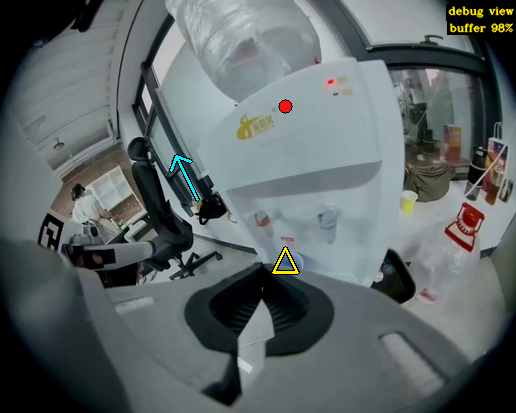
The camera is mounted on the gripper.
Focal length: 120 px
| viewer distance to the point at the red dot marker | 102 millimeters |
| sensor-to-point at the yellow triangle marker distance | 295 millimeters |
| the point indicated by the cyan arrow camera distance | 1391 millimeters |
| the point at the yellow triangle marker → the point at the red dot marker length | 314 millimeters |
